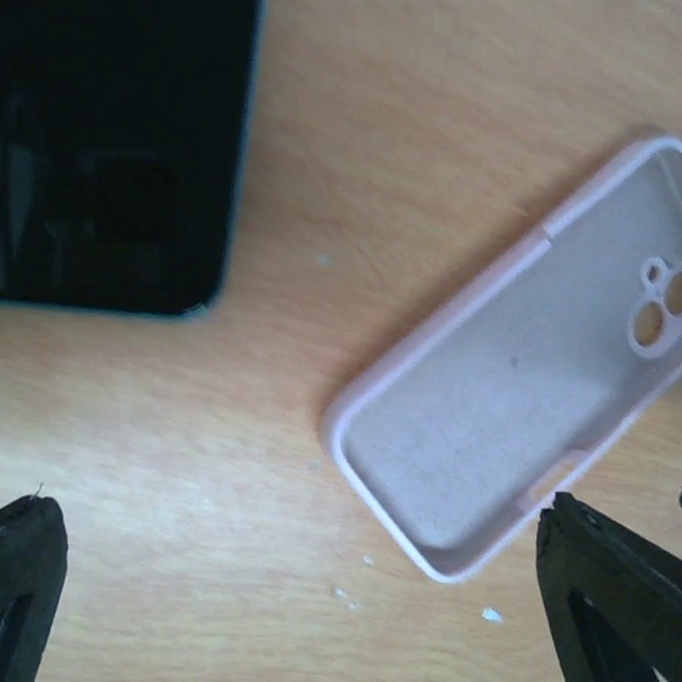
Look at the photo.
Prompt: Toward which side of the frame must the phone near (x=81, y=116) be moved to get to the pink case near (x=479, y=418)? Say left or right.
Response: right

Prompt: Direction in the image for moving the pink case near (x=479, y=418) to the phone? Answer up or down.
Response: up

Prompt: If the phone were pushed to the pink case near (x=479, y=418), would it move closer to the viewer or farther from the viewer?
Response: farther

